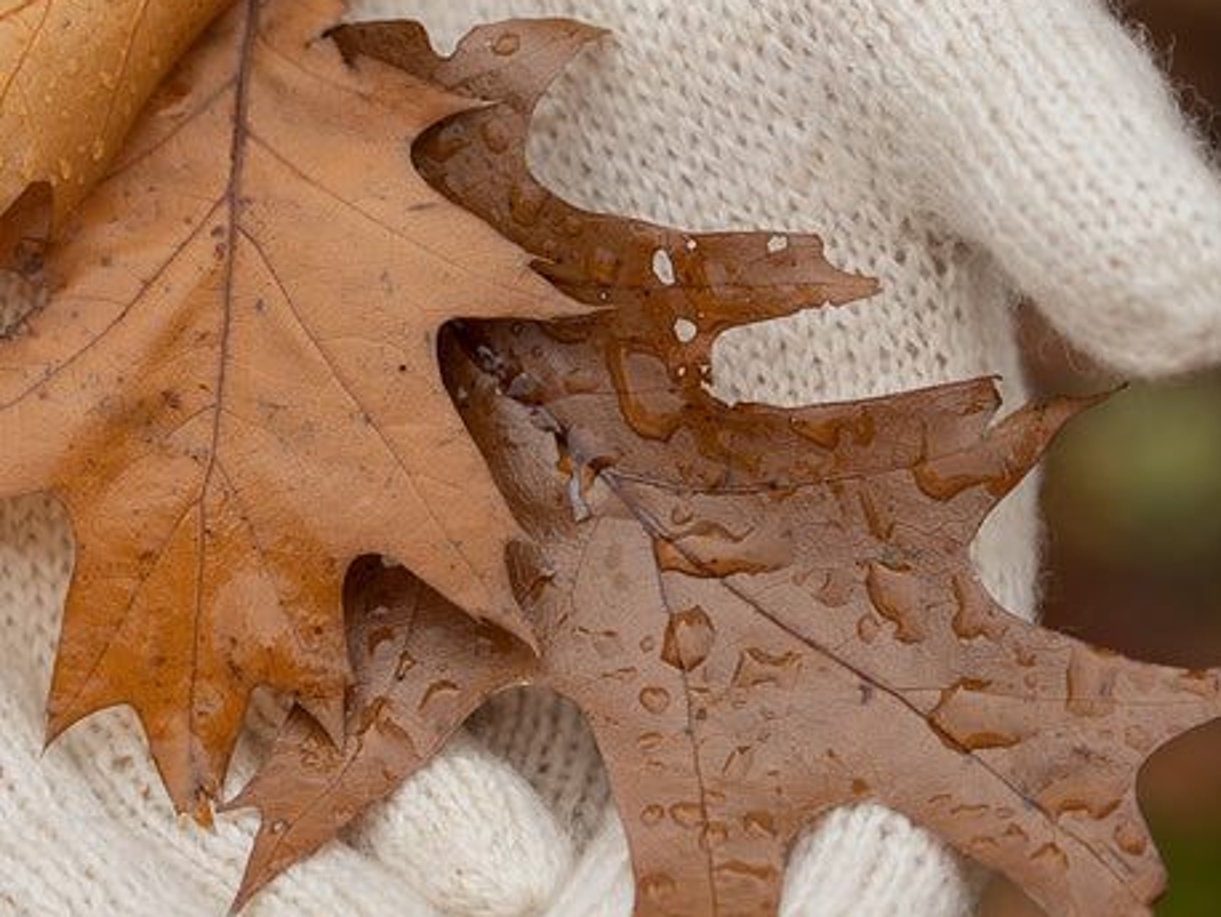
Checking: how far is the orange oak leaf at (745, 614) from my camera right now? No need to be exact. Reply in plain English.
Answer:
I'd estimate 375 millimeters.
